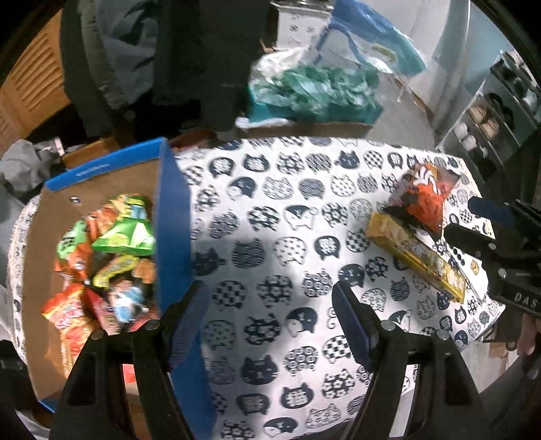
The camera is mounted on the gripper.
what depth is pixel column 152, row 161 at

about 0.199 m

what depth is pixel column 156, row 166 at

about 0.209 m

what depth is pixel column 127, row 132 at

about 0.581 m

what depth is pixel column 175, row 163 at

about 0.210 m

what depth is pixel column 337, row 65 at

about 0.366 m

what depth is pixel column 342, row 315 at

about 0.094 m

